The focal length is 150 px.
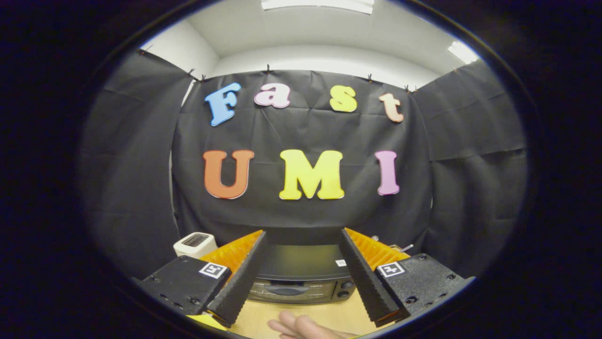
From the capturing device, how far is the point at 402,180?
834 mm

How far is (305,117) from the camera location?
0.84m

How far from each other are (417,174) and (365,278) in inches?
42.10

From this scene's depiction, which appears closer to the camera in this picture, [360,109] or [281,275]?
[281,275]

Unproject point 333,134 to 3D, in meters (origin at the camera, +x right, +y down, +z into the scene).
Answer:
(0.164, -0.275, 0.856)

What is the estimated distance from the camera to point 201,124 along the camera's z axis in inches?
29.91

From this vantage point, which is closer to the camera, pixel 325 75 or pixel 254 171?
pixel 254 171

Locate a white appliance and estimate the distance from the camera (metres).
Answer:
(195, 244), 0.420 metres

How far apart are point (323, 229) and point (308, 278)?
17.13 inches

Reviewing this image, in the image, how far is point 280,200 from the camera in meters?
0.74

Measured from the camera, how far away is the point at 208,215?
67.9 cm

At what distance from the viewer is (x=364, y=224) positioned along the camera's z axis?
76.3cm

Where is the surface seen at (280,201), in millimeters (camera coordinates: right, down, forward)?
(-123, 145, 743)

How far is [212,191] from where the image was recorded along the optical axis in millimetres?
706

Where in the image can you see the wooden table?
(324, 314)

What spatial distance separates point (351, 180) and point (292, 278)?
634mm

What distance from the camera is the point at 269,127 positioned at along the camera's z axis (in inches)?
32.05

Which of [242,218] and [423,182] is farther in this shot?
[423,182]

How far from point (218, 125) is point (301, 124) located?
49.9cm
